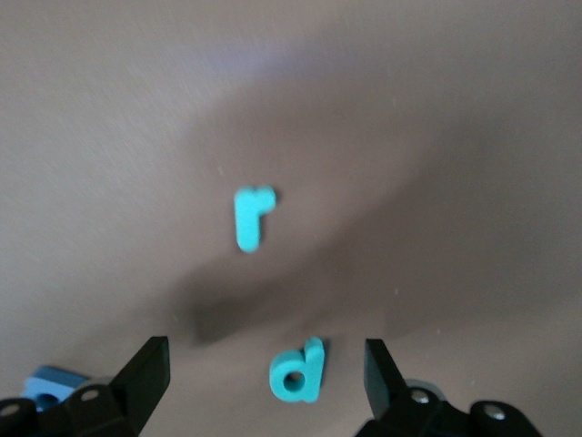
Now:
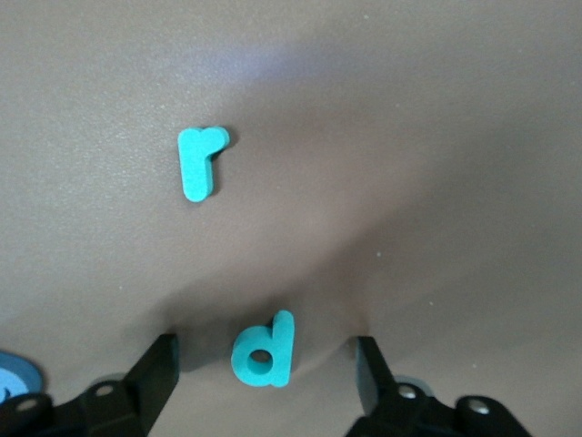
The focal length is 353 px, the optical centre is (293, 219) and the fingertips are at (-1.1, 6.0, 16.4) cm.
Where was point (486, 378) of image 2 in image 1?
[494, 384]
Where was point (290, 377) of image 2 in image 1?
[319, 394]
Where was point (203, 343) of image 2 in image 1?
[245, 366]
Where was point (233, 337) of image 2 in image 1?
[270, 360]
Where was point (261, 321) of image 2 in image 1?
[295, 347]
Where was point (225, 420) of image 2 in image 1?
[260, 430]
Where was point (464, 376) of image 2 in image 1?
[475, 383]
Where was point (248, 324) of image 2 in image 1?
[283, 349]
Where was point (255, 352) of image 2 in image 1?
[290, 373]
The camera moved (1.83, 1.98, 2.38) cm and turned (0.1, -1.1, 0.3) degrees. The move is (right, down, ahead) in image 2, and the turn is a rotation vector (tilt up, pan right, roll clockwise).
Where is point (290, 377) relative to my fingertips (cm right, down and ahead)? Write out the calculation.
Match in image 1: (319, 394)
Lens distortion: small
Corrected for the turn = (319, 394) rotated by (-0.1, 1.1, -0.3) degrees = (327, 395)
Disparity in x = 327 - 290 = 37 px
Pixels from centre = 327 - 293 = 34 px
Depth = (focal length × move right - pixels from centre × move ahead) / disparity = (353 × 1.83 - 34 × 2.38) / 37 = (645.99 - 80.92) / 37 = 565.07 / 37 = 15.3 cm
Right of the camera = (x - centre x) × depth / focal length = (290 - 293) × 15.3 / 353 = -0.1 cm
Down from the camera = (y - centre y) × depth / focal length = (377 - 219) × 15.3 / 353 = 6.8 cm
Offset = (right, down, depth) - fingertips = (-0.1, 6.8, 15.3) - (-1.1, 6.0, 16.4) = (1.0, 0.8, -1.1) cm
Between the fingers? yes
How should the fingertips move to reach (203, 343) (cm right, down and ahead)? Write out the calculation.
Match in image 1: (245, 366)
Lens distortion: small
Corrected for the turn = (245, 366) rotated by (-0.1, 1.1, -0.3) degrees = (253, 367)
Disparity in x = 253 - 203 = 50 px
Pixels from centre = 253 - 293 = -40 px
Depth = (focal length × move right - pixels from centre × move ahead) / disparity = (353 × 1.83 - (-40) × 2.38) / 50 = (645.99 - (-95.2)) / 50 = 741.19 / 50 = 14.8 cm
Right of the camera = (x - centre x) × depth / focal length = (203 - 293) × 14.8 / 353 = -3.8 cm
Down from the camera = (y - centre y) × depth / focal length = (343 - 219) × 14.8 / 353 = 5.2 cm
Offset = (right, down, depth) - fingertips = (-3.8, 5.2, 14.8) - (-1.1, 6.0, 16.4) = (-2.7, -0.8, -1.6) cm
Between the fingers? maybe
